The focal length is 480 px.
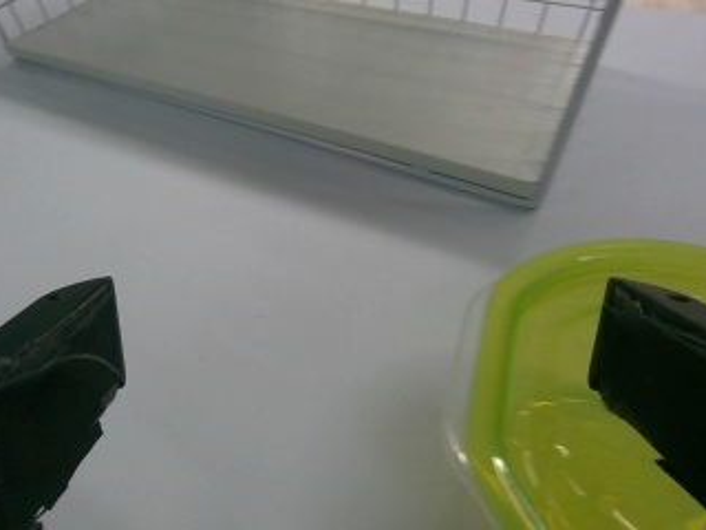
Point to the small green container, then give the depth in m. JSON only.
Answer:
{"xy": [548, 374], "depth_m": 0.181}

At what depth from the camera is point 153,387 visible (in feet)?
0.587

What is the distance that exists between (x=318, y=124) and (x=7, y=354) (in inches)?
8.73

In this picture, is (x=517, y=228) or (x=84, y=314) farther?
(x=517, y=228)

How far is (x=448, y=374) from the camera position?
7.22 inches

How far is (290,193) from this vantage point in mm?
249

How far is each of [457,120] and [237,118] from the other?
0.420ft

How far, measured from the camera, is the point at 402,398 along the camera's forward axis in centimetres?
17.7

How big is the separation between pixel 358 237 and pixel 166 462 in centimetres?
12.5

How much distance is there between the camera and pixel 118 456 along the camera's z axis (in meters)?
0.162

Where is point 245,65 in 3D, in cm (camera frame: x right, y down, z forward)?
(-6.9, -12.9, 30.4)

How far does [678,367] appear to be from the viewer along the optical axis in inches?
2.97

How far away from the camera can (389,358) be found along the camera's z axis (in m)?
0.187

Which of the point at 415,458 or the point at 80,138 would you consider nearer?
the point at 415,458

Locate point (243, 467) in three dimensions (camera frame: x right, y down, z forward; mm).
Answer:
(-37, 69, 160)

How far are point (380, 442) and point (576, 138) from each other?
203 mm

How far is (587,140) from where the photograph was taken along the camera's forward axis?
0.892 ft

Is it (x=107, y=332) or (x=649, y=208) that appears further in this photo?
(x=649, y=208)
